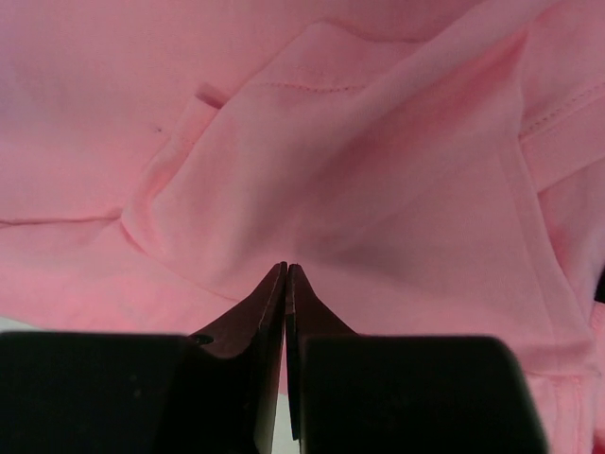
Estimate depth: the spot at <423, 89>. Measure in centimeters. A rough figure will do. 11
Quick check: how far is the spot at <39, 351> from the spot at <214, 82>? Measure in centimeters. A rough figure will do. 13
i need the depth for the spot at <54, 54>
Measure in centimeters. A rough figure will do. 16
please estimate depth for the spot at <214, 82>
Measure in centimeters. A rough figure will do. 14
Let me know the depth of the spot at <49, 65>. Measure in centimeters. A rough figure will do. 16
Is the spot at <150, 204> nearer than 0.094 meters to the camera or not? no
